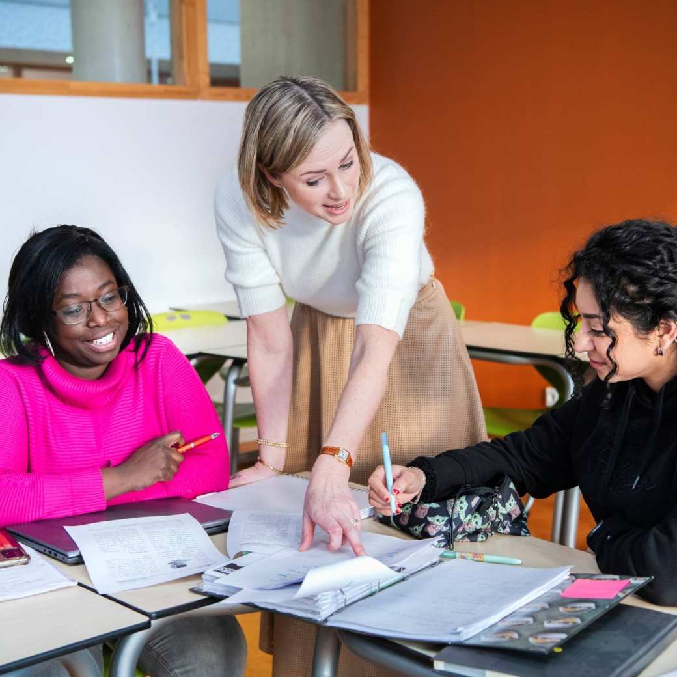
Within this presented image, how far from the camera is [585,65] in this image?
4562 millimetres

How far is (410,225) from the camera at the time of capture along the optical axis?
171 centimetres

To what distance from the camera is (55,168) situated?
4.33 meters

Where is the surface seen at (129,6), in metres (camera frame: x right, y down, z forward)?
(-0.99, -1.58, 4.54)

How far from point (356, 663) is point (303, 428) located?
52 cm

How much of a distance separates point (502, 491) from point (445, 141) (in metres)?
3.86

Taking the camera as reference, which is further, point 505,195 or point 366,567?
point 505,195

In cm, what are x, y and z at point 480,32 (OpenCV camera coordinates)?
(74, -159, 498)

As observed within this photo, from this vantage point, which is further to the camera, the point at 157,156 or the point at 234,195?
the point at 157,156

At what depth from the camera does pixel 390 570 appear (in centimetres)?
132

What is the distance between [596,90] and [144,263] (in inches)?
91.6

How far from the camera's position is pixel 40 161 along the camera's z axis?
428 centimetres

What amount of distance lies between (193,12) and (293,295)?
3.22m

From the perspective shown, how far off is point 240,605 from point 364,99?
4.62m

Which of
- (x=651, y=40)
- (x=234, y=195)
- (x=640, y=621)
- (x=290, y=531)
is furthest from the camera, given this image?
(x=651, y=40)

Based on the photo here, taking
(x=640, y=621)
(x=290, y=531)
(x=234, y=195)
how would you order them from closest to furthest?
(x=640, y=621), (x=290, y=531), (x=234, y=195)

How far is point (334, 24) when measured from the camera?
17.8 ft

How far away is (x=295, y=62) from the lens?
5242 mm

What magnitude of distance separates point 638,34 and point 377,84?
5.47ft

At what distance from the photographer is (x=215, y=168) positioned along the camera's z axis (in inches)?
192

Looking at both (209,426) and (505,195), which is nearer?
(209,426)

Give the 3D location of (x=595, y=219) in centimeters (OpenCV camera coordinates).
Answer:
(124, -57, 458)

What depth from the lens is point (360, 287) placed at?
5.59 ft
